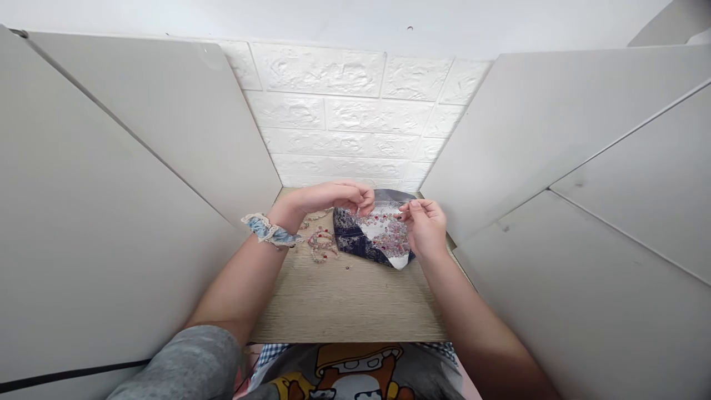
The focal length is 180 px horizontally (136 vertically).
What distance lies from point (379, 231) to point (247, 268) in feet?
0.851

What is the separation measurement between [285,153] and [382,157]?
226 millimetres

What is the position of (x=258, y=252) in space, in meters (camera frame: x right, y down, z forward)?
(-0.114, 0.082, 0.212)

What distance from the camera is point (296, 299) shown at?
275mm

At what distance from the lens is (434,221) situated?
0.255 metres

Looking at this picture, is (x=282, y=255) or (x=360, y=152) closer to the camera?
(x=282, y=255)

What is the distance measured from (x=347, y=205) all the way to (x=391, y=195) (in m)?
0.196

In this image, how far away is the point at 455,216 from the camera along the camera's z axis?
34.2cm

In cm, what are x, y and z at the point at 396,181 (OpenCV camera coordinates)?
(11.8, -7.2, 48.5)

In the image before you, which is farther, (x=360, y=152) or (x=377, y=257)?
(x=360, y=152)

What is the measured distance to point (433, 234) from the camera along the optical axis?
0.795 ft

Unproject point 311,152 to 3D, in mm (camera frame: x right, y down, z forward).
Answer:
(-94, -147, 403)

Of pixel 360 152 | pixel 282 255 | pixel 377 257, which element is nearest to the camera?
pixel 282 255

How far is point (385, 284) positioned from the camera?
0.304 metres

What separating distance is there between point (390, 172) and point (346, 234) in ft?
0.796

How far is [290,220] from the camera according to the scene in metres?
0.224

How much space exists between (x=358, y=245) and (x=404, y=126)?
0.318 m

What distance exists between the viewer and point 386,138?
1.226ft

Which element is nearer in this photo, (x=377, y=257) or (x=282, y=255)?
(x=282, y=255)

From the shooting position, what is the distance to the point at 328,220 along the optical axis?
40.8 centimetres

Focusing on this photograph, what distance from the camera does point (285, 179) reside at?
1.582 ft

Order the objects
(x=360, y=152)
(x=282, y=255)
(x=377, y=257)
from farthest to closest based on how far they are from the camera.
(x=360, y=152) > (x=377, y=257) > (x=282, y=255)

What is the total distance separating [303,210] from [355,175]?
0.268 m
